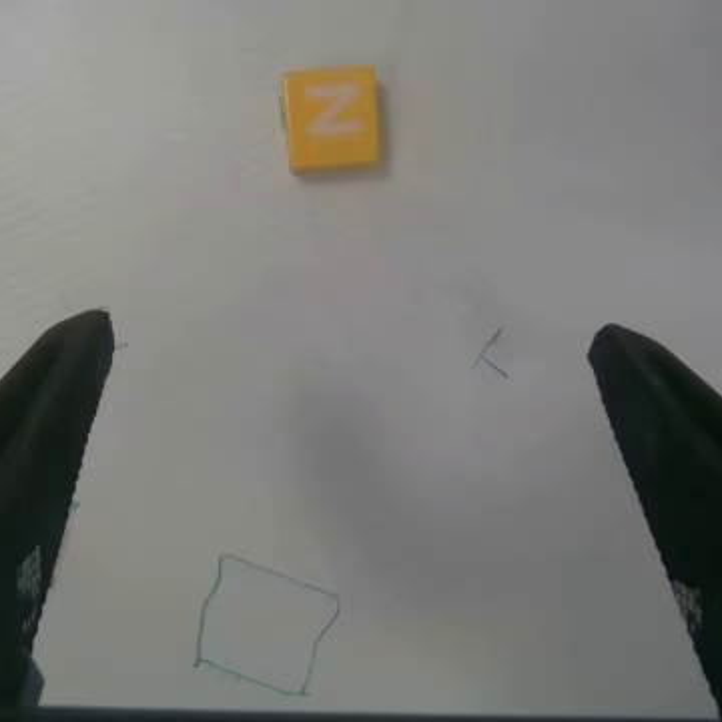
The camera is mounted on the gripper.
Q: Teleop here, how wide is the square at (271, 614) so I can set the jaws? A rough figure will do.
A: about 47 mm
Q: How much distance separates the camera from the square at (271, 614)? A rough figure will do.
A: about 255 mm
